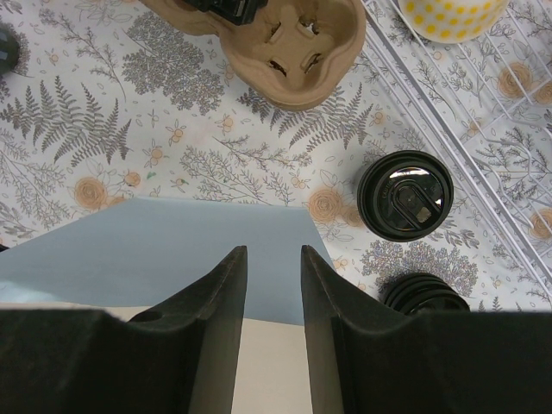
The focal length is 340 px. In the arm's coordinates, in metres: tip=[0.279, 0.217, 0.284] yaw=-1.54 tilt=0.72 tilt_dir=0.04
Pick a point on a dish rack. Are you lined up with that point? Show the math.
Dish rack: at (509, 213)
Where the gripper would land if it went straight down: (277, 193)
Offset right in the picture ≈ 0.291 m
Offset up in the picture ≈ -0.025 m
Picture right, in the arm's axes = (cos(yaw), sin(yaw)) = (cos(-1.54), sin(-1.54)) = (0.031, -1.000)
Picture up, in the arm's axes = (-sin(yaw), cos(yaw)) = (1.000, 0.031)
Move = offset right × picture right + offset up × picture up = 0.291 × (0.031, -1.000) + (-0.025) × (1.000, 0.031) = (-0.016, -0.292) m
Target = tip + move = (0.279, 0.217) + (-0.016, -0.292) = (0.263, -0.075) m
Distance to move = √((-0.016)² + (-0.292)²) = 0.292 m
Lined up (within 0.02 m)? 0.292 ≥ 0.02, so no
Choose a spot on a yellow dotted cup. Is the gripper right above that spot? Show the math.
Yellow dotted cup: at (442, 21)
Where the gripper would land if it went straight down: (277, 193)
Offset right in the picture ≈ 0.167 m
Offset up in the picture ≈ 0.181 m
Picture right, in the arm's axes = (cos(yaw), sin(yaw)) = (cos(-1.54), sin(-1.54)) = (0.031, -1.000)
Picture up, in the arm's axes = (-sin(yaw), cos(yaw)) = (1.000, 0.031)
Move = offset right × picture right + offset up × picture up = 0.167 × (0.031, -1.000) + 0.181 × (1.000, 0.031) = (0.186, -0.161) m
Target = tip + move = (0.279, 0.217) + (0.186, -0.161) = (0.465, 0.056) m
Distance to move = √(0.186² + (-0.161)²) = 0.246 m
Lined up (within 0.02 m)? 0.246 ≥ 0.02, so no
